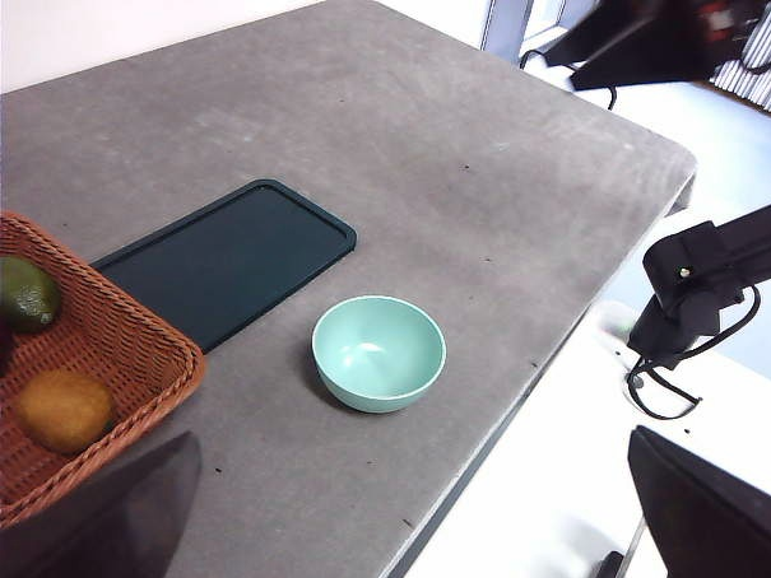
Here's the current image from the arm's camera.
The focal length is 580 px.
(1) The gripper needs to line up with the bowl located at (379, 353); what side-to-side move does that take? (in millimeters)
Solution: 39 millimeters left
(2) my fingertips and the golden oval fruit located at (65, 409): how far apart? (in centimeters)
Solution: 40.3 centimeters
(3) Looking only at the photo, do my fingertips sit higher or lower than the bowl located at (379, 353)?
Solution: lower
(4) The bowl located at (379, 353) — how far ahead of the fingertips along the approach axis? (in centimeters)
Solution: 41.3 centimeters
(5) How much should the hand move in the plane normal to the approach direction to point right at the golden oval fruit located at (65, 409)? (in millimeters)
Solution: 260 millimeters left; 150 millimeters down
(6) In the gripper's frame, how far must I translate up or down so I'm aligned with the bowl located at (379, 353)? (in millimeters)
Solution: 172 millimeters down
